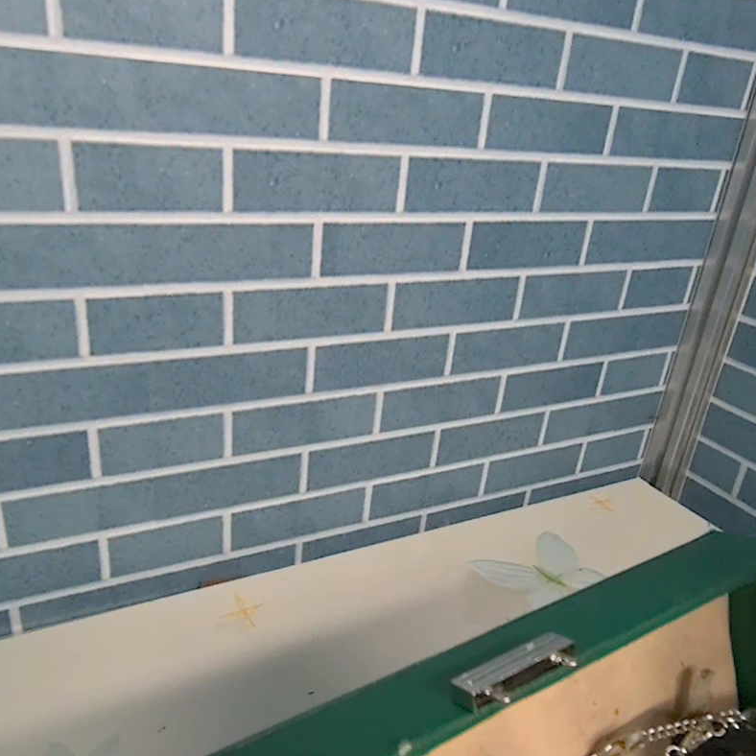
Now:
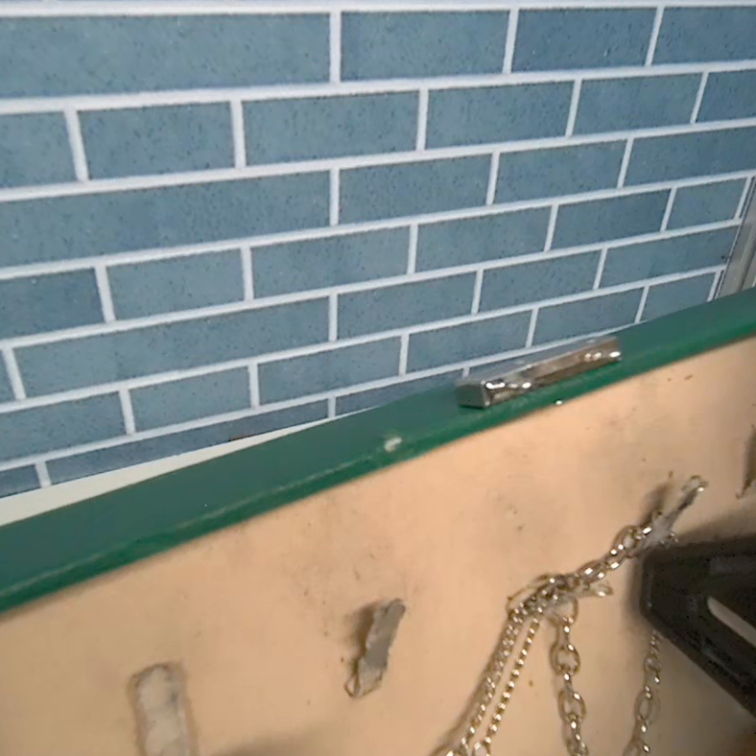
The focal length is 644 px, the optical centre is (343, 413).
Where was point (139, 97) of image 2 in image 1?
[141, 286]
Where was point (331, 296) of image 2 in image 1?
[303, 453]
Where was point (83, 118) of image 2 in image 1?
[91, 305]
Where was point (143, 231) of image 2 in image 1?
[135, 399]
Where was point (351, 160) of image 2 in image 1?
[326, 339]
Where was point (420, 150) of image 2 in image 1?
[387, 331]
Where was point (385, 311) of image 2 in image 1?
[351, 465]
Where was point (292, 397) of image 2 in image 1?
[261, 543]
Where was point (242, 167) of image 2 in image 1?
[229, 345]
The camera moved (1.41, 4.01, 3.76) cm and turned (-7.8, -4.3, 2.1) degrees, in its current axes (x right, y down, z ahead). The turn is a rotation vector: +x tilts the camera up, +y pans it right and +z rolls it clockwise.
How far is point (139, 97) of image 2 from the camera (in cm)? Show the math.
In image 1: (141, 286)
Lens distortion: small, but non-square pixels can throw off triangulation
Depth by eye ≈ 35.1 cm
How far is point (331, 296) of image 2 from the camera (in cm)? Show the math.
In image 1: (303, 453)
Lens distortion: small, but non-square pixels can throw off triangulation
Depth by eye ≈ 46.5 cm
